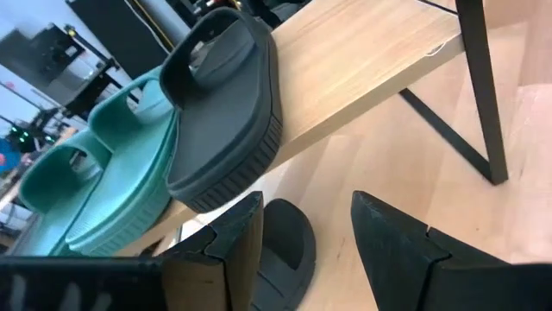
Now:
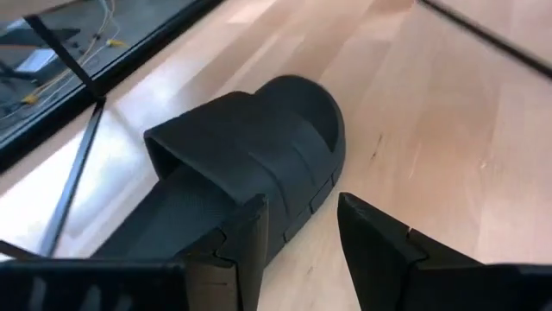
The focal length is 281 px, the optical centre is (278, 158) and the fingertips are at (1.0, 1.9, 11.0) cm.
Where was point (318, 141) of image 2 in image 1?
[284, 266]
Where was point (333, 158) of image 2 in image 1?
[298, 273]
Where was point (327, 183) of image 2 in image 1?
[298, 289]
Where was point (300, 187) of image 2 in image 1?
[272, 302]
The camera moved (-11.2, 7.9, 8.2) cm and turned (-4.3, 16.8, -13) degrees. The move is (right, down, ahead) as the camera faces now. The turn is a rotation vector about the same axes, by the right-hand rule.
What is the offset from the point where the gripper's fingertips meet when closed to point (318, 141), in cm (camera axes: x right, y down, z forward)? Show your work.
Same point in image 1: (284, 266)
Lens distortion: small
With the camera's turn undone = (284, 266) rotated by (4.3, -16.8, 13) degrees = (178, 236)
Parallax in x = 178 − 318 = -140 px
Pixels from centre = 178 − 278 = -100 px
Depth = (focal length × move right − pixels from centre × move ahead) ÷ parallax = (281 × (-11.2) − (-100) × 8.2) ÷ (-140) = (-3147.2 − (-820)) ÷ (-140) = -2327.2 ÷ (-140) = 16.6 cm
Right of the camera = (x − centre x) × depth ÷ focal length = (318 − 278) × 16.6 ÷ 281 = 2.4 cm
Down from the camera = (y − centre y) × depth ÷ focal length = (141 − 158) × 16.6 ÷ 281 = -1.0 cm
From the fingertips = (right, down, depth) − fingertips = (2.4, -1.0, 16.6) − (1.0, 1.9, 11.0) = (1.4, -2.9, 5.6) cm
If I closed now, would that point be between the fingertips? no
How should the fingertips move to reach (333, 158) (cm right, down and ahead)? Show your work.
Same point in image 1: (298, 273)
Lens distortion: small
With the camera's turn undone = (298, 273) rotated by (4.3, -16.8, 13) degrees = (191, 245)
Parallax in x = 191 − 333 = -142 px
Pixels from centre = 191 − 278 = -87 px
Depth = (focal length × move right − pixels from centre × move ahead) ÷ parallax = (281 × (-11.2) − (-87) × 8.2) ÷ (-142) = (-3147.2 − (-713.4)) ÷ (-142) = -2433.8 ÷ (-142) = 17.1 cm
Right of the camera = (x − centre x) × depth ÷ focal length = (333 − 278) × 17.1 ÷ 281 = 3.3 cm
Down from the camera = (y − centre y) × depth ÷ focal length = (158 − 158) × 17.1 ÷ 281 = 0.0 cm
From the fingertips = (right, down, depth) − fingertips = (3.3, 0.0, 17.1) − (1.0, 1.9, 11.0) = (2.3, -1.9, 6.1) cm
If I closed now, would that point be between the fingertips? no
